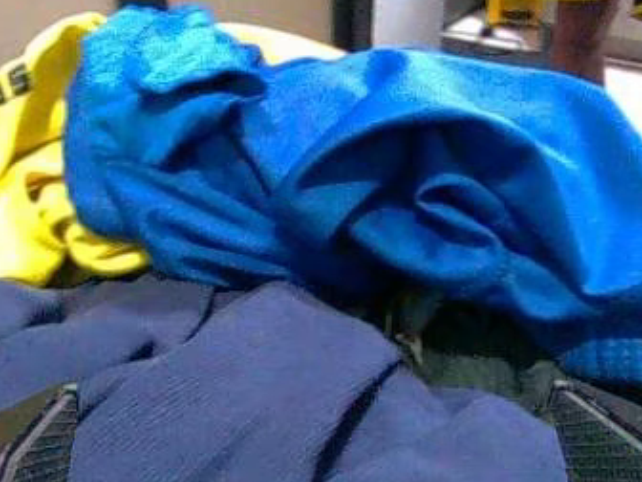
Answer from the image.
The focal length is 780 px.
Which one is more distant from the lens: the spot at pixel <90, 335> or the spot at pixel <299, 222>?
the spot at pixel <299, 222>
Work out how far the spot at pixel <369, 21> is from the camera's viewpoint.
around 105.1 centimeters
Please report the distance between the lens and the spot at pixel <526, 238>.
around 27.7 centimeters
